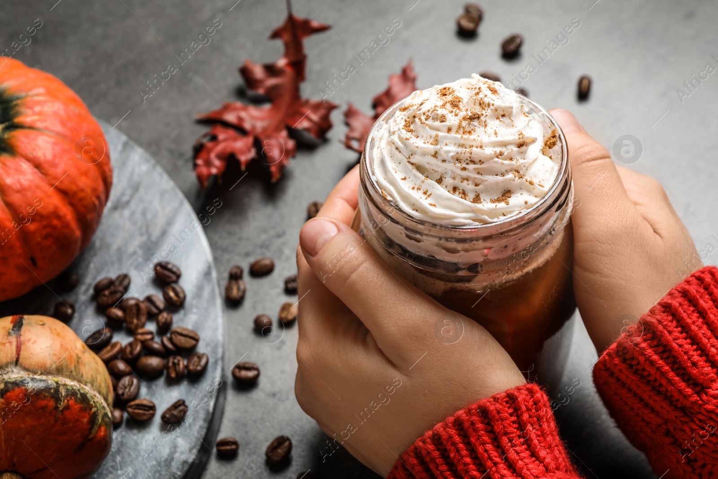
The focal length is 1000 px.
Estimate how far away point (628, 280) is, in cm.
41.3
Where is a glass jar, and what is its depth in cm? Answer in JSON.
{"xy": [488, 261], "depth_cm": 38.2}
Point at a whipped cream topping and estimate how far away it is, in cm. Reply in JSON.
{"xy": [463, 154], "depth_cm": 36.7}
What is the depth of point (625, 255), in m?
0.41
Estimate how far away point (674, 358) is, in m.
0.40
